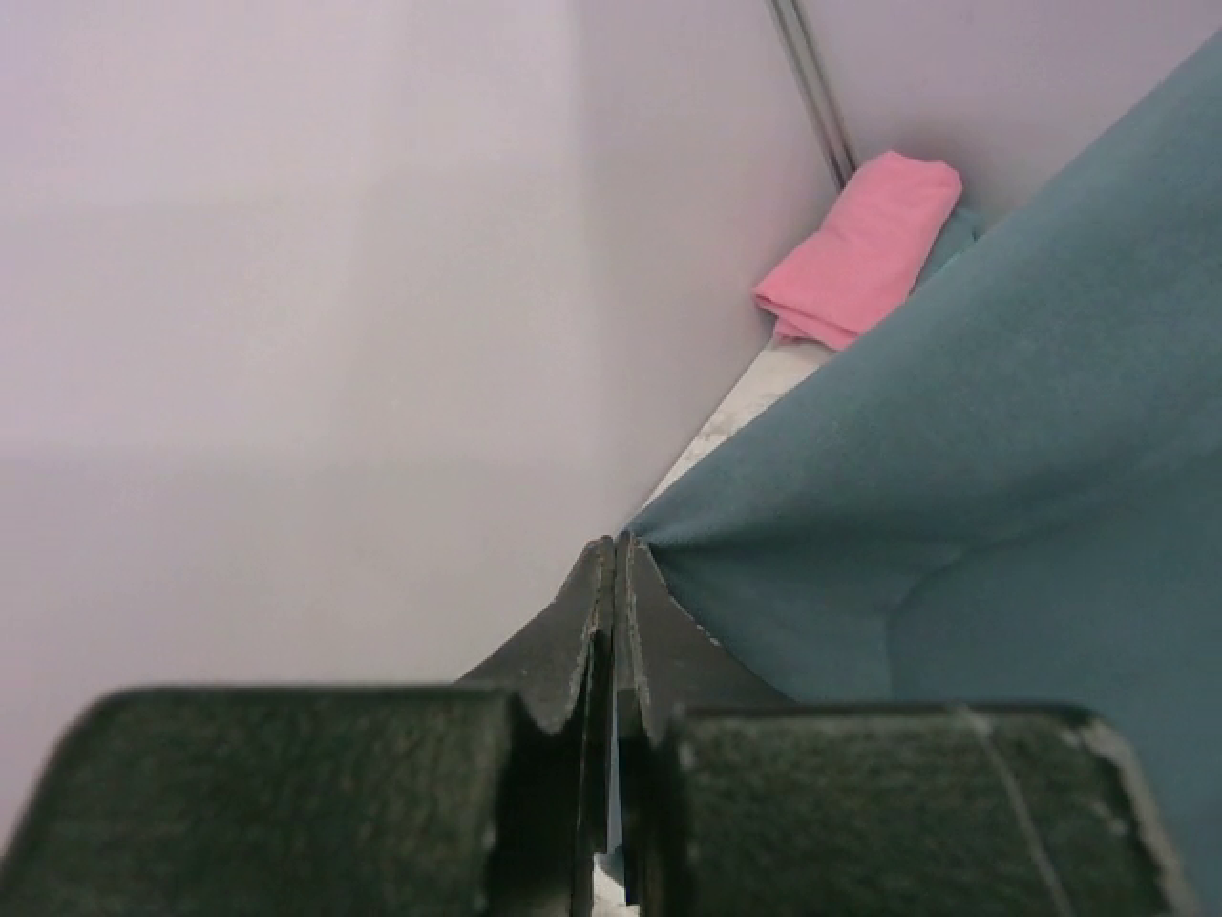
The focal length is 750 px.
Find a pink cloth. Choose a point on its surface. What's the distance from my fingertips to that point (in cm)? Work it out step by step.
Where the fingertips would meet: at (613, 555), depth ≈ 14.9 cm
Pink cloth: at (842, 281), depth ≈ 93.3 cm
Forward = object depth − fingertip depth = 93.3 − 14.9 = 78.4 cm
Right of the fingertips ≈ 27.8 cm
Down from the fingertips ≈ -24.3 cm
Distance = √(forward² + right² + down²) = √(78.4² + 27.8² + (-24.3)²) = 86.7 cm
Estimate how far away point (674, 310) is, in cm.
94.2
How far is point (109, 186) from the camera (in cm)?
55.4
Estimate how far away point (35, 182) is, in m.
0.527
